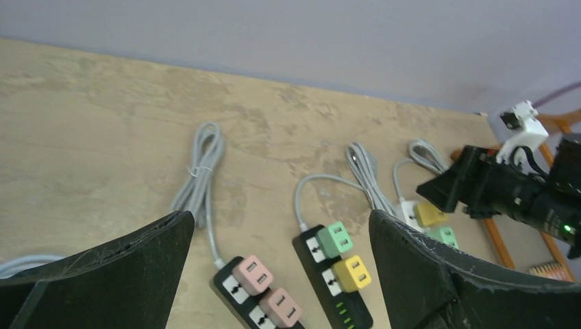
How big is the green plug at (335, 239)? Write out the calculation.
Real size: about 4.4 cm
Opposite edges: (321, 247), (348, 233)
Size in pixels = sqrt((348 - 321)^2 + (247 - 233)^2) = 30 px
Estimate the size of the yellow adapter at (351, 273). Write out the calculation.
Real size: about 4.0 cm
Opposite edges: (345, 259), (358, 289)
Size in pixels = sqrt((358 - 345)^2 + (289 - 259)^2) = 33 px
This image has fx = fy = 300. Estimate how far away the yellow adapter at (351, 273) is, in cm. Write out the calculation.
Depth = focal length * real size / size in pixels = 300 * 4.0 / 33 = 36.4 cm
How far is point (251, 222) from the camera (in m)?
0.440
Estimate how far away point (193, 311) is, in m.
0.361
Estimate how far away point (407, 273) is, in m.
0.099
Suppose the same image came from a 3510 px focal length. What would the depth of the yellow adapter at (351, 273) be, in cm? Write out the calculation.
Depth = focal length * real size / size in pixels = 3510 * 4.0 / 33 = 425.5 cm
